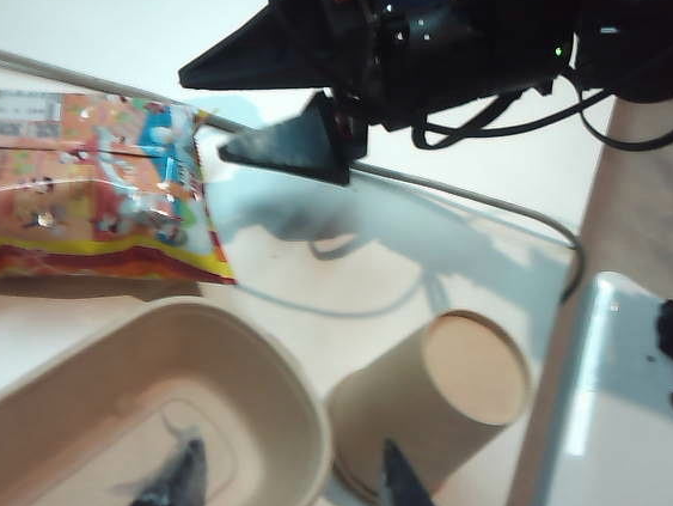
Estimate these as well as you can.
Along the depth axis, the spot at column 408, row 147 lies beyond the spot at column 281, row 230 by 101 millimeters.
Along the depth axis, the spot at column 407, row 130 lies beyond the spot at column 418, row 422 by 249 millimeters.
The spot at column 407, row 130 and the spot at column 408, row 147 are 22 millimeters apart.
The estimated depth of the spot at column 395, row 404 from the camera is 244 millimeters.
The distance of the spot at column 312, row 485 from the spot at column 395, row 404 is about 49 millimeters.
From the viewpoint of this photo, the spot at column 312, row 485 is 228 millimeters away.
